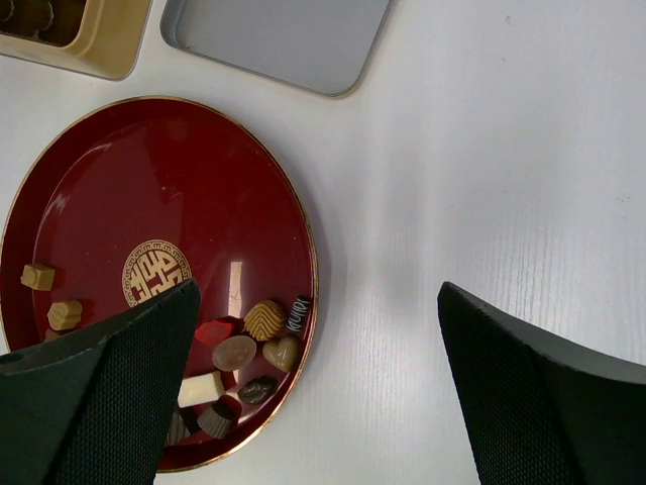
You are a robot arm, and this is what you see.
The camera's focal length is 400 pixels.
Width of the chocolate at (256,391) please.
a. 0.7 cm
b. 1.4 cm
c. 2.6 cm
c
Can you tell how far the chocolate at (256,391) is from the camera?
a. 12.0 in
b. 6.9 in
a
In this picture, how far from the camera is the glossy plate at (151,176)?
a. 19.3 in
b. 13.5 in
b
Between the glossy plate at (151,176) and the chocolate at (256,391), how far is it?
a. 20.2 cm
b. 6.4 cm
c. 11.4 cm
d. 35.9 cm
a
